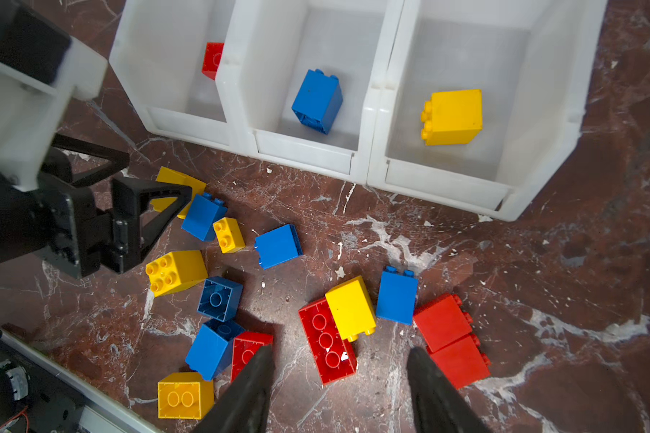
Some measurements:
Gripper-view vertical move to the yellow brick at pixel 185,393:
down
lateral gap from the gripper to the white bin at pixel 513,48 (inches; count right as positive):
6.3
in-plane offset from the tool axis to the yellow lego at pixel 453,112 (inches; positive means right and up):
[3.6, 2.8]
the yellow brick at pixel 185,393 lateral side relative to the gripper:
left
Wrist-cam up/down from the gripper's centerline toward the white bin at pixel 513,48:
up
